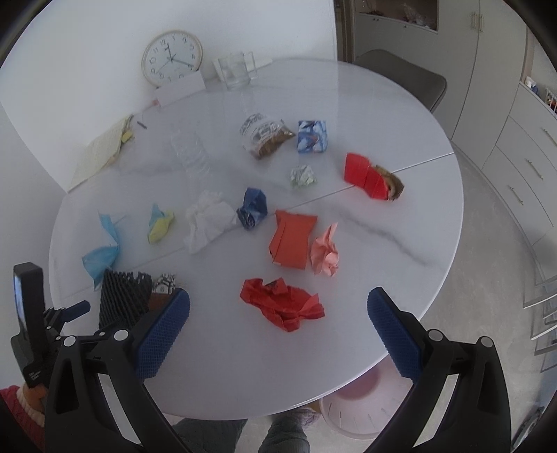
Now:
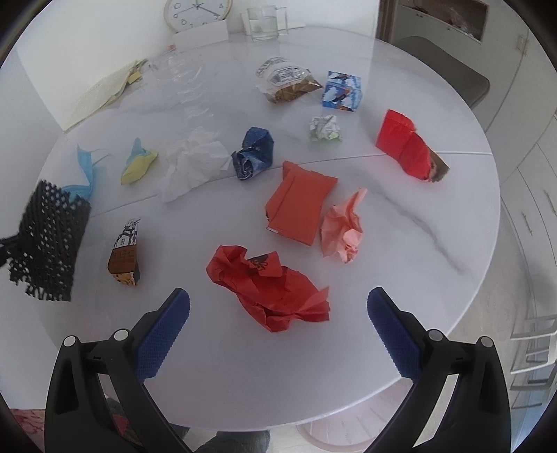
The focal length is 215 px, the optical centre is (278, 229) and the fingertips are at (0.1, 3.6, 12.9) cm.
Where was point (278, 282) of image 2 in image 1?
[286, 296]
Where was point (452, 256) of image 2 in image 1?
[417, 254]
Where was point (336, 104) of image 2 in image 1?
[308, 150]
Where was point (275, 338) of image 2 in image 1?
[290, 336]
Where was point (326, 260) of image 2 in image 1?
[317, 277]
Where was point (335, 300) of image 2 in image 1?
[327, 301]
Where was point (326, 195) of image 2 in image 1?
[310, 231]
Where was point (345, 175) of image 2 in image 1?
[322, 211]
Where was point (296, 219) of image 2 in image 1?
[291, 253]
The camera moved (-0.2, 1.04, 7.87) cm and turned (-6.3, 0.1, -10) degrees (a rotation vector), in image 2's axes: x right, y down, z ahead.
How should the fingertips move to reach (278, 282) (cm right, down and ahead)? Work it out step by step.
In image 1: (286, 296)
Lens distortion: too large to triangulate
Estimated depth ≈ 12.6 cm
Right of the camera = (x - centre x) × depth / focal length = (278 - 278) × 12.6 / 215 = 0.0 cm
Down from the camera = (y - centre y) × depth / focal length = (282 - 229) × 12.6 / 215 = 3.1 cm
Offset = (right, down, depth) - fingertips = (0.0, 3.1, 12.6) - (0.1, 3.6, 12.9) = (-0.1, -0.5, -0.3) cm
If I closed now, would that point be between the fingertips? yes
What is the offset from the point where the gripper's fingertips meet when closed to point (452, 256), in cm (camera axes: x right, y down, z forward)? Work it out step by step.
In image 1: (417, 254)
Lens distortion: too large to triangulate
Estimated depth ≈ 16.5 cm
Right of the camera ≈ 17.9 cm
Down from the camera ≈ 2.8 cm
Offset = (right, down, depth) - fingertips = (17.9, 2.8, 16.5) - (0.1, 3.6, 12.9) = (17.8, -0.8, 3.6) cm
If I closed now, would that point be between the fingertips? no
